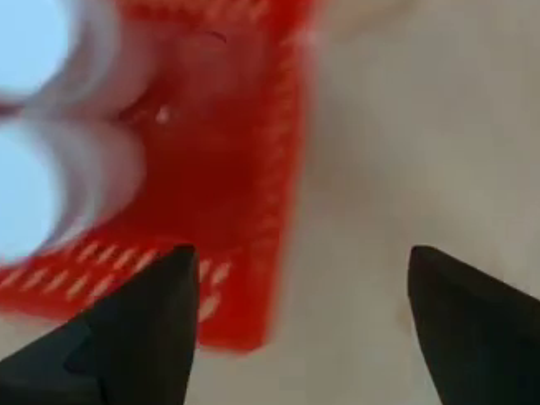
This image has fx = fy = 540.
> Which of the two, the point at [529, 52] or the point at [81, 333], is further from the camera? Answer in a sentence.
For the point at [529, 52] versus the point at [81, 333], the deeper object is the point at [529, 52].
> The point at [522, 73] is how far from the camera? No need to be exact. Answer in a sentence.
The distance between the lens and the point at [522, 73] is 199 mm.
> What's the range from the camera to the point at [496, 116]? No need to be exact. Answer in a sentence.
The camera is separated from the point at [496, 116] by 201 mm.
> What depth would a depth sensor at the camera report for the point at [456, 293]? No need to be exact. Answer in a sentence.
Seen from the camera, the point at [456, 293] lies at a depth of 87 mm.
> Calculate the distance from the point at [529, 52] to the point at [81, 333]. No need to be exact. Answer in a sentence.
In the real scene, the point at [529, 52] and the point at [81, 333] are separated by 191 mm, point to point.
> What is the depth value of the point at [516, 63]? No need to be exact. Answer in a sentence.
From the lens, the point at [516, 63] is about 198 mm away.
> Estimate the camera's range to the point at [501, 68]. No need to be exact. Answer in a sentence.
The depth of the point at [501, 68] is 199 mm.
